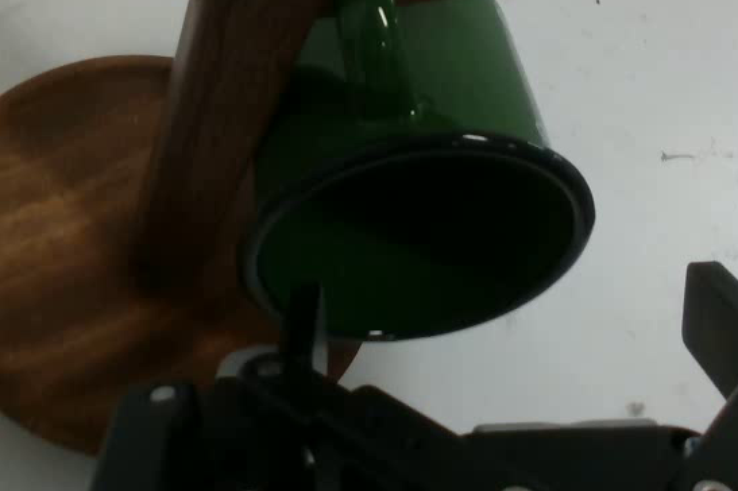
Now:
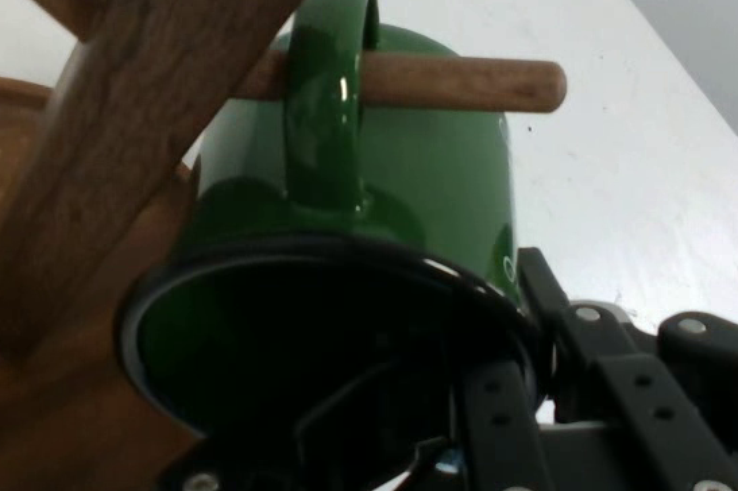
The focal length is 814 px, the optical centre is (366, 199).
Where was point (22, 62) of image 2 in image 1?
[135, 38]
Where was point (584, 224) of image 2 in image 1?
[668, 82]
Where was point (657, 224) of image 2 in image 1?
out of view
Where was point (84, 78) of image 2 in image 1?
[203, 25]
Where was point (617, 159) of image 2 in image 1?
[692, 14]
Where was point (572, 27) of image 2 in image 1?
out of view
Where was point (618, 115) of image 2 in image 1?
out of view
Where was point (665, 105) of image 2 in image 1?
out of view
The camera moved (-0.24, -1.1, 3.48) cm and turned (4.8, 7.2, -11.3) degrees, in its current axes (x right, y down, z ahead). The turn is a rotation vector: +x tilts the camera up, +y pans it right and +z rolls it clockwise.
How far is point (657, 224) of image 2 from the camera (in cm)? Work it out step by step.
In image 1: out of view, so can't triangulate
Depth by eye ≈ 45.0 cm
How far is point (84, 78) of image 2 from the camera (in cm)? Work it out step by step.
In image 1: (203, 25)
Lens distortion: small
Without the rotation = (203, 25) rotated by (-4.8, -7.2, 11.3) degrees = (129, 52)
Disparity in x = 129 - 84 = 45 px
Pixels from centre = 129 - 366 = -237 px
Depth = (focal length · move right - pixels from centre · move ahead) / disparity = (814 · (-0.24) - (-237) · 3.48) / 45 = (-195.36 - (-824.76)) / 45 = 629.4 / 45 = 14.0 cm
